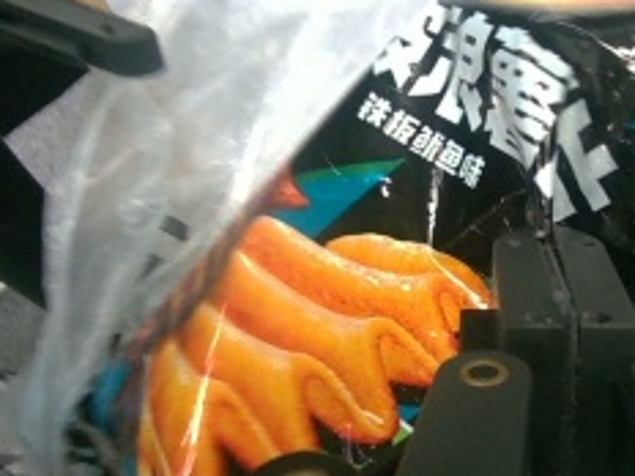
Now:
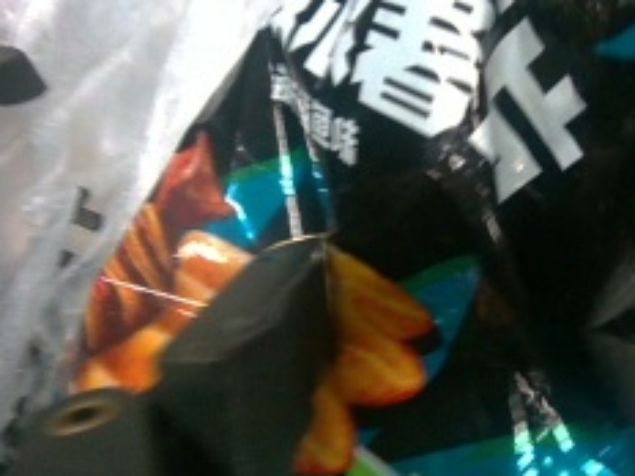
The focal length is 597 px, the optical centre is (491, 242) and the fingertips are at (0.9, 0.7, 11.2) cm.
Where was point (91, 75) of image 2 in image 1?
[193, 96]
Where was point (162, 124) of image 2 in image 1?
[259, 149]
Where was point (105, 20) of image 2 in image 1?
[211, 50]
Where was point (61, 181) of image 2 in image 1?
[156, 188]
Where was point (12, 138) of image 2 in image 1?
[124, 145]
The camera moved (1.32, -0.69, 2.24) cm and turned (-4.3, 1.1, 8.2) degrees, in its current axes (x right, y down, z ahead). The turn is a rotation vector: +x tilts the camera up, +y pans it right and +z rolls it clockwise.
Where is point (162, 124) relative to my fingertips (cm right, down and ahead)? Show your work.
Match in image 1: (259, 149)
Lens distortion: small
Without the rotation = (259, 149) rotated by (4.3, -1.1, -8.2) degrees = (228, 138)
Parallax in x = 228 - 162 = 66 px
Pixels from centre = 228 - 491 = -263 px
Depth = (focal length * move right - pixels from centre * move ahead) / parallax = (597 * 1.32 - (-263) * 2.24) / 66 = (788.04 - (-589.12)) / 66 = 1377.16 / 66 = 20.9 cm
Right of the camera = (x - centre x) * depth / focal length = (162 - 491) * 20.9 / 597 = -11.5 cm
Down from the camera = (y - centre y) * depth / focal length = (124 - 242) * 20.9 / 597 = -4.1 cm
Offset = (right, down, depth) - fingertips = (-11.5, -4.1, 20.9) - (0.9, 0.7, 11.2) = (-12.4, -4.8, 9.7) cm
If I closed now, would that point be between the fingertips? no
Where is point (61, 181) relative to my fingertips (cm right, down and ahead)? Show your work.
Match in image 1: (156, 188)
Lens distortion: small
Without the rotation = (156, 188) rotated by (4.3, -1.1, -8.2) degrees = (131, 192)
Parallax in x = 131 - 61 = 70 px
Pixels from centre = 131 - 491 = -360 px
Depth = (focal length * move right - pixels from centre * move ahead) / parallax = (597 * 1.32 - (-360) * 2.24) / 70 = (788.04 - (-806.4)) / 70 = 1594.44 / 70 = 22.8 cm
Right of the camera: about -16.6 cm
Down from the camera: about -2.3 cm
Offset = (right, down, depth) - fingertips = (-16.6, -2.3, 22.8) - (0.9, 0.7, 11.2) = (-17.5, -3.0, 11.6) cm
If I closed now, would that point be between the fingertips? no
